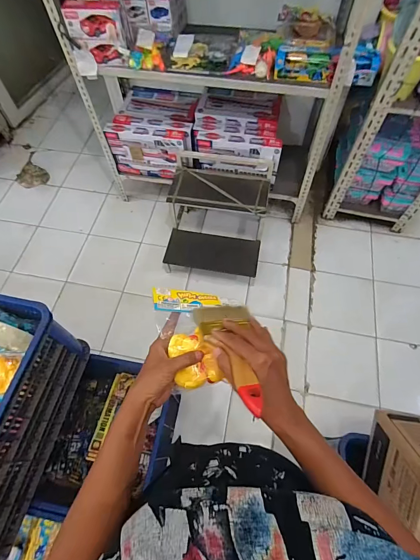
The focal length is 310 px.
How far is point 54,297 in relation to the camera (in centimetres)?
149.2

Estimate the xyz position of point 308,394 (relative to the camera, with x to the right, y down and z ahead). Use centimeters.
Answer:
(41.2, 47.7, 129.2)

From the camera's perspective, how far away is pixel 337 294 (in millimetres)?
1497

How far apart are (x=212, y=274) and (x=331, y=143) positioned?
3.339 feet

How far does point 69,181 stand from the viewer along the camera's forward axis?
6.058ft

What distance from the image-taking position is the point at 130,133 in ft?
4.59

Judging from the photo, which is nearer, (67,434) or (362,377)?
(67,434)

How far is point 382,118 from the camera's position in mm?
1184

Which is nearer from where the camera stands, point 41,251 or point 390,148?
point 390,148

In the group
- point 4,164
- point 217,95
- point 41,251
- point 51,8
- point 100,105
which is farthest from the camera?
point 100,105

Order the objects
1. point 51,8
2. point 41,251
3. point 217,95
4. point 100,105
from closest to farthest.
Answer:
point 51,8 → point 217,95 → point 41,251 → point 100,105

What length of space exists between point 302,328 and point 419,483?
0.78 m

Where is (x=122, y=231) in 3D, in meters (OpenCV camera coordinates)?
(-0.486, -0.268, 1.724)

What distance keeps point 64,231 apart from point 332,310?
1.44m

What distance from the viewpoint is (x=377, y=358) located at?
1.36 m

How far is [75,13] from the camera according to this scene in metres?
1.01

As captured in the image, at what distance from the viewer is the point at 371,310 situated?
4.736 ft

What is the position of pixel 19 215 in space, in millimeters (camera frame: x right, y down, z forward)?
(-1053, -359, 1716)

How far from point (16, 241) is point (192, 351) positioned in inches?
63.51

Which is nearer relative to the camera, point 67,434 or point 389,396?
point 67,434

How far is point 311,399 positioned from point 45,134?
2268 mm

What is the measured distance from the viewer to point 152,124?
4.650ft

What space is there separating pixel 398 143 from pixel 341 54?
1.715ft
